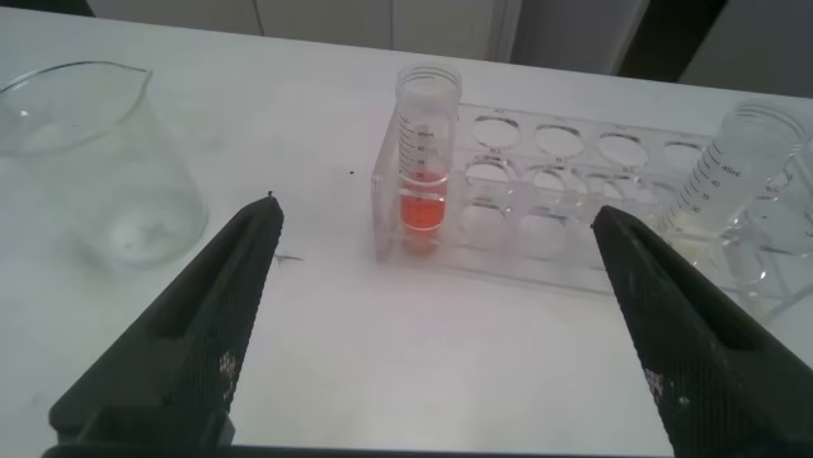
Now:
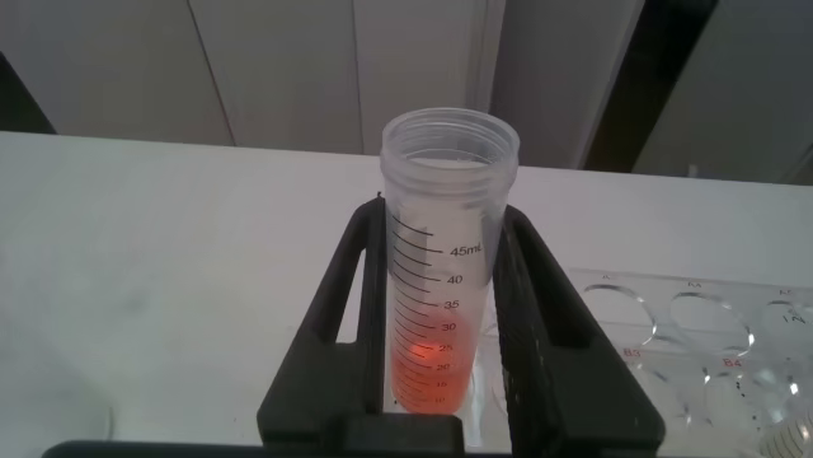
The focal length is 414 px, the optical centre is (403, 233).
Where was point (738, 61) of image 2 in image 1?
out of view
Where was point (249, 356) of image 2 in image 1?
[291, 181]
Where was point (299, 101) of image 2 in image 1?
[329, 20]
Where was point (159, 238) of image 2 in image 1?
[221, 102]
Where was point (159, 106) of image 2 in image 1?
[196, 20]
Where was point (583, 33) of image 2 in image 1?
out of view
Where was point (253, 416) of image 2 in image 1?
[294, 215]
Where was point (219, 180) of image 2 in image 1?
[265, 63]
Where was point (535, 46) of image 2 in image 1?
out of view
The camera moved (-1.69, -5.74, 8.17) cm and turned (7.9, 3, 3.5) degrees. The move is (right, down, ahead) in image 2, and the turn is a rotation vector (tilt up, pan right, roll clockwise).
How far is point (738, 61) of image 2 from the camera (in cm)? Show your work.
In image 1: out of view, so can't triangulate
Depth ≈ 105.0 cm
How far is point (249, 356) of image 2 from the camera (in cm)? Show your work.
In image 1: (291, 181)
Lens distortion: small
Without the rotation = (291, 181) rotated by (-7.9, -3, -3.5) degrees = (267, 246)
Disparity in y = 246 − 356 = -110 px
Pixels from centre = 246 − 233 = 13 px
Depth = (focal length × move down − pixels from centre × move ahead) ÷ disparity = (414 × (-5.74) − 13 × 8.17) ÷ (-110) = (-2376.36 − 106.21) ÷ (-110) = -2482.57 ÷ (-110) = 22.6 cm
